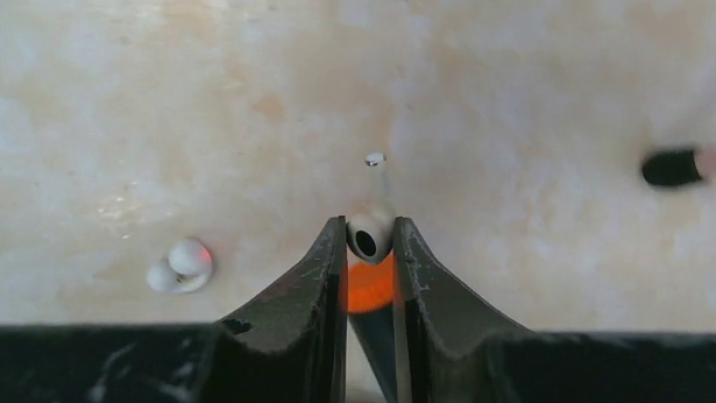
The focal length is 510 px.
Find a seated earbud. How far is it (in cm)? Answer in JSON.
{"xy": [178, 275], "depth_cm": 22.1}
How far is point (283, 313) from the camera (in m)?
0.081
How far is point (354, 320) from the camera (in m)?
0.215
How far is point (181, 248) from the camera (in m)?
0.216
